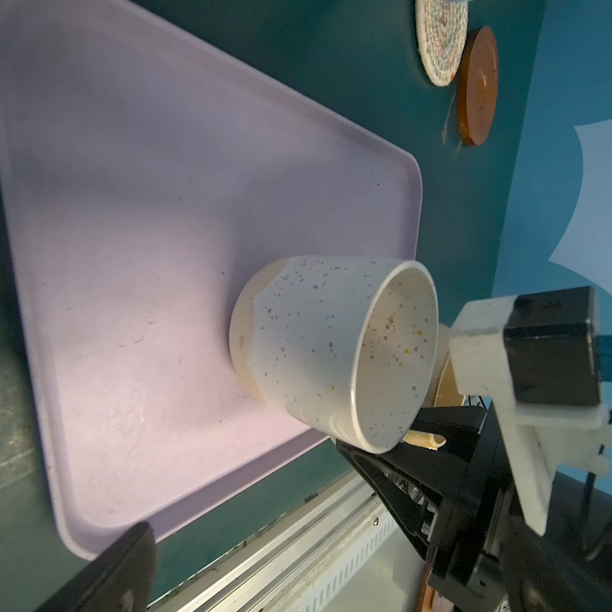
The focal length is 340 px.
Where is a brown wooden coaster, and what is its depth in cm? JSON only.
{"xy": [477, 84], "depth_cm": 38.9}
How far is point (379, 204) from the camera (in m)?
0.29
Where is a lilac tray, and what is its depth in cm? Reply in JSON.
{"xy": [161, 212], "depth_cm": 15.7}
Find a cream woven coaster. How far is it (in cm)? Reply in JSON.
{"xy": [441, 42], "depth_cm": 31.2}
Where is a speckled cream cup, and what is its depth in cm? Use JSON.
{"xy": [321, 345], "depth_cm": 15.5}
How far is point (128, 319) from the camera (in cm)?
15.5
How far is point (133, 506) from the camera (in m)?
0.17
